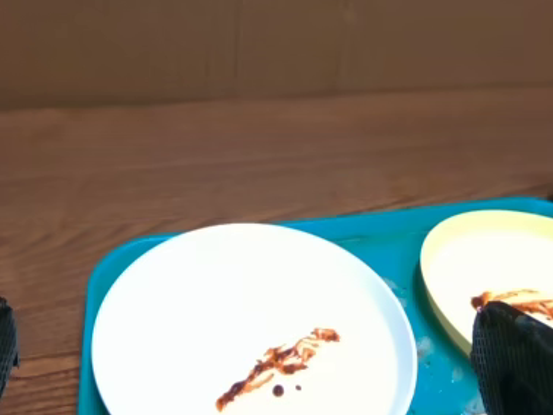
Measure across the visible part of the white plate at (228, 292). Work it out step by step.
Real span ≈ 18.6 cm
Edges: (95, 320), (407, 320)
Span in the image = 407 − 95 = 312 px
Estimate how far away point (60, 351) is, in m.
0.285
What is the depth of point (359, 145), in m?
0.539
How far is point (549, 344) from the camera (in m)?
0.075
